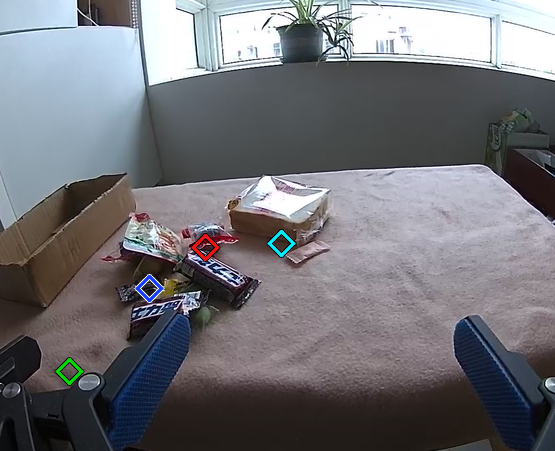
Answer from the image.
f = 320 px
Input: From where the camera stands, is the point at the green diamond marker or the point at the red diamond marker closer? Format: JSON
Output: {"result": "point at the green diamond marker"}
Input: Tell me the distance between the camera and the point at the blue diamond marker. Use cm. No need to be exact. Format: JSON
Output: {"result_cm": 31}
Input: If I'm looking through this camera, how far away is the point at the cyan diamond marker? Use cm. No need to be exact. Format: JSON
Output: {"result_cm": 37}
